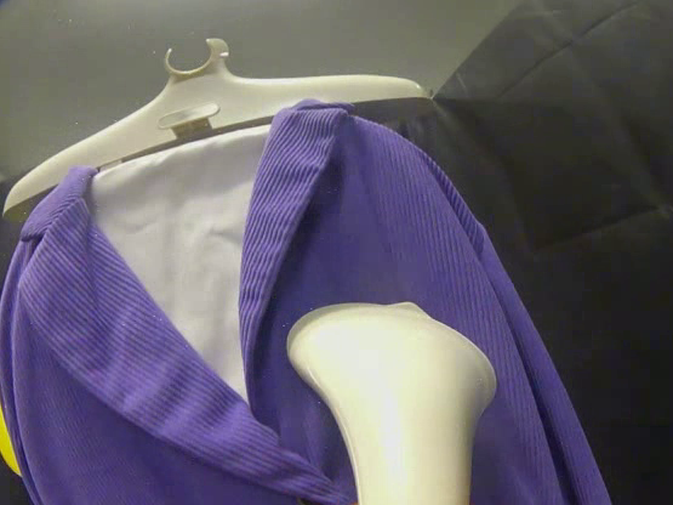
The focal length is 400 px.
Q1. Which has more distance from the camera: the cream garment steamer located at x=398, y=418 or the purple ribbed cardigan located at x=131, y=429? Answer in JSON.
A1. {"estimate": "purple ribbed cardigan"}

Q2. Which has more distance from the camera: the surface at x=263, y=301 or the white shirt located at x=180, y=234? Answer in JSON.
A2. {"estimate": "white shirt located at x=180, y=234"}

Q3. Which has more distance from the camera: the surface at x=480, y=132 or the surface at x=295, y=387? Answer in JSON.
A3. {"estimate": "surface at x=480, y=132"}

